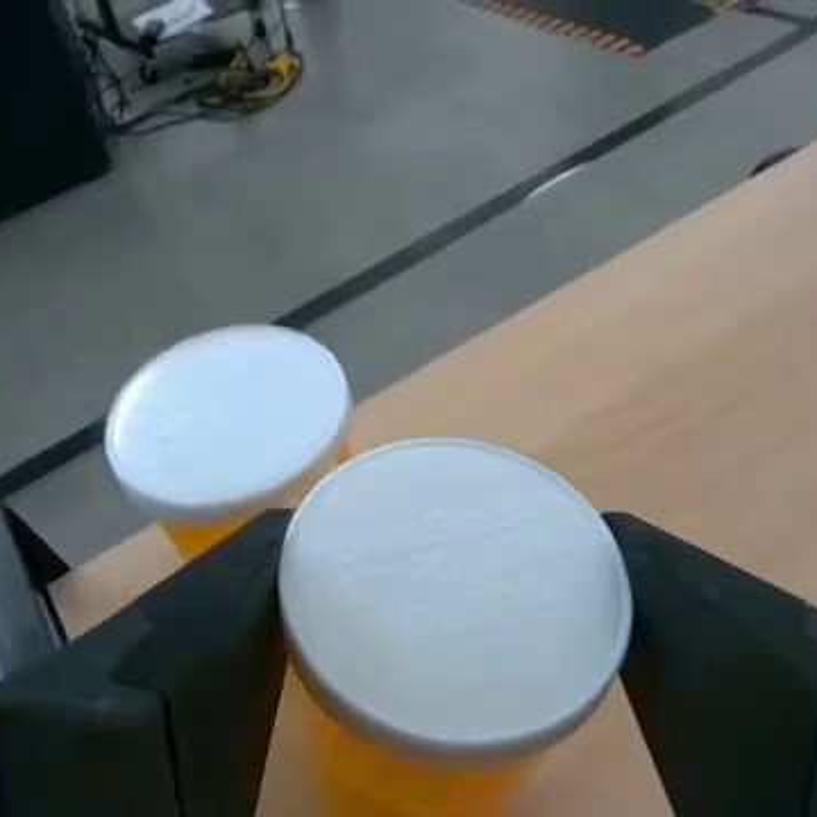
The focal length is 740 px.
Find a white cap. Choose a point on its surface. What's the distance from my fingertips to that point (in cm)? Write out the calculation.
Where the fingertips would meet: pixel (449, 544), depth: about 11.0 cm
White cap: pixel (457, 593), depth: about 9.1 cm
Ahead = object depth - fingertip depth = 9.1 - 11.0 = -1.9 cm
Right of the fingertips: about -0.1 cm
Down from the fingertips: about 0.3 cm
Distance = sqrt(ahead^2 + right^2 + down^2) = sqrt((-1.9)^2 + (-0.1)^2 + 0.3^2) = 1.9 cm
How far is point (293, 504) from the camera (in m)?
0.126
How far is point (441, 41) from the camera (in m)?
2.756
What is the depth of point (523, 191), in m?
2.032
